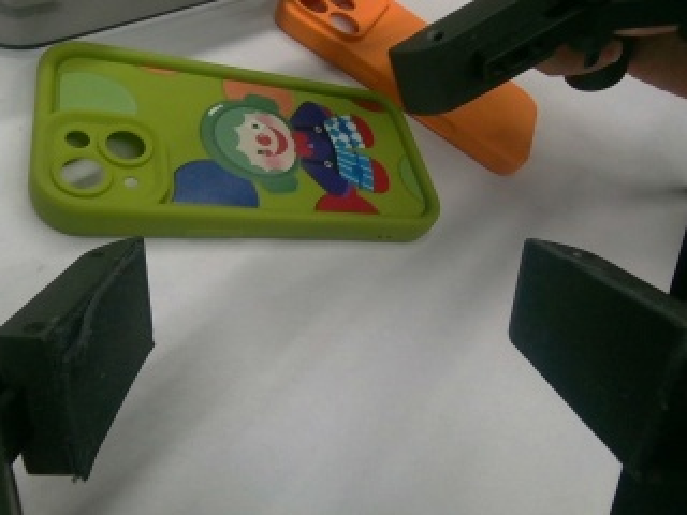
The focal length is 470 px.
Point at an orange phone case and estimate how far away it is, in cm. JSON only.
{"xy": [348, 28], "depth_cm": 23.9}
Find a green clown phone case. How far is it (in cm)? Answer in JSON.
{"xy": [189, 146], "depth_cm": 16.5}
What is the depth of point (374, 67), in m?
0.230
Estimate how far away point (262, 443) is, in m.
0.135
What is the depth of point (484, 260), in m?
0.207
